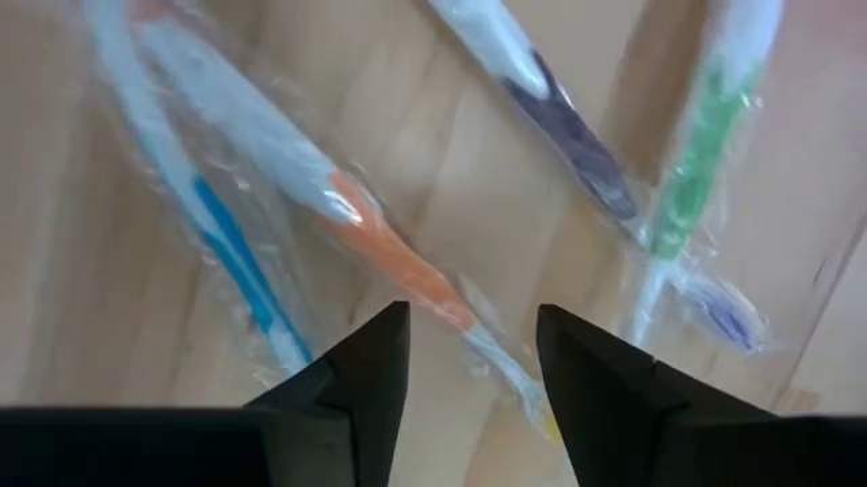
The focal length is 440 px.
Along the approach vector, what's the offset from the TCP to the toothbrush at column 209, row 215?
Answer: That'd be 1.0cm.
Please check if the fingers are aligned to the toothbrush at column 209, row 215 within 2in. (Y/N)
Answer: N
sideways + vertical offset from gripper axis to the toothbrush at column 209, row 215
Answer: The gripper should go 6.7cm to the left and 2.4cm up.
